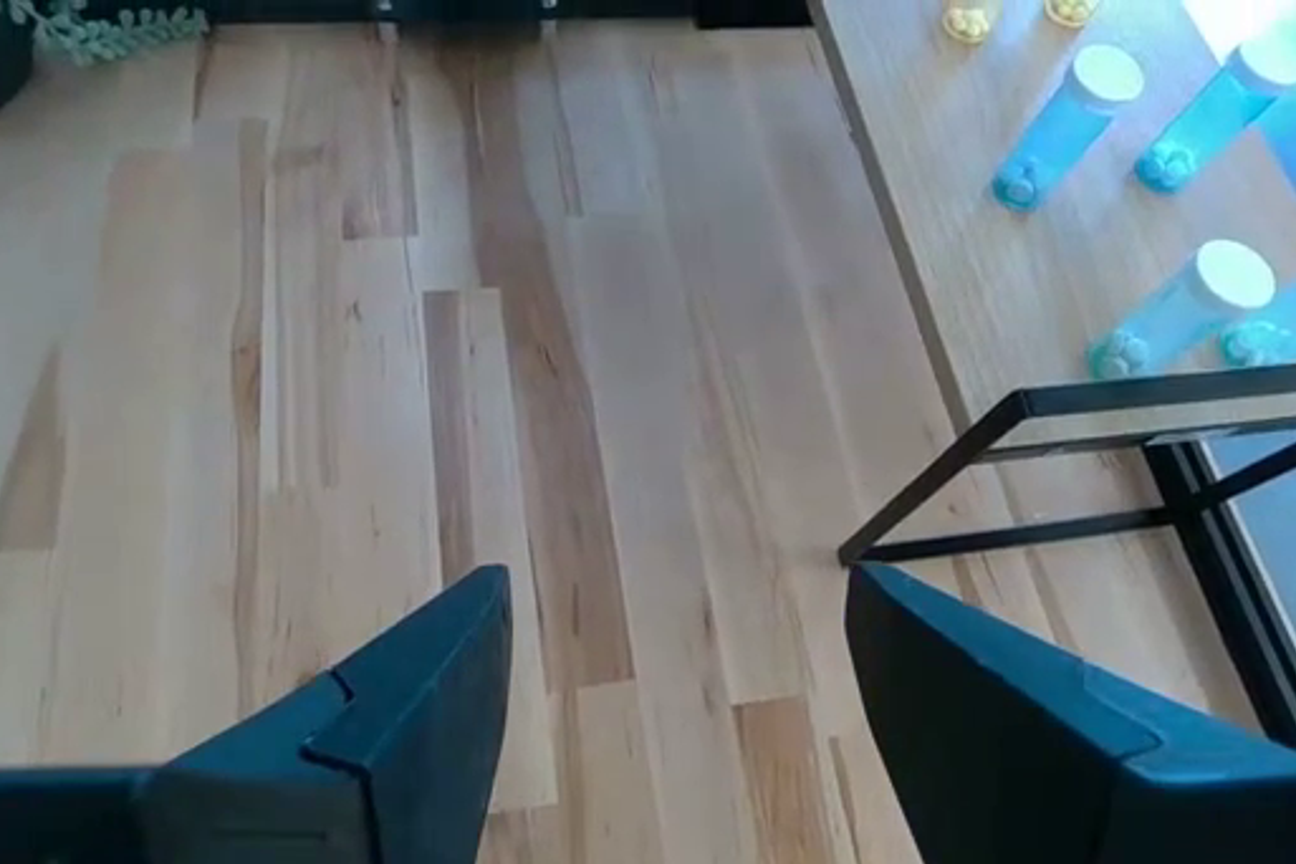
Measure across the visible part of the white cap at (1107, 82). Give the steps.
Real size ≈ 2.5 cm
Edge pixels: (1078, 53), (1128, 103)
Apparent size = √((1128 - 1078)² + (103 - 53)²) = 71 px
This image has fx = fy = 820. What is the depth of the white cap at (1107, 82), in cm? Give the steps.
Distance = focal length × real size / apparent size = 820 × 2.5 / 71 = 28.9 cm
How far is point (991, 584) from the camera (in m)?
0.433
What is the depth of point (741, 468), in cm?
44.4
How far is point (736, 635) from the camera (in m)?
0.408
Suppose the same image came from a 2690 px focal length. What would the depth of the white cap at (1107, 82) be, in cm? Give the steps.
Distance = focal length × real size / apparent size = 2690 × 2.5 / 71 = 94.7 cm
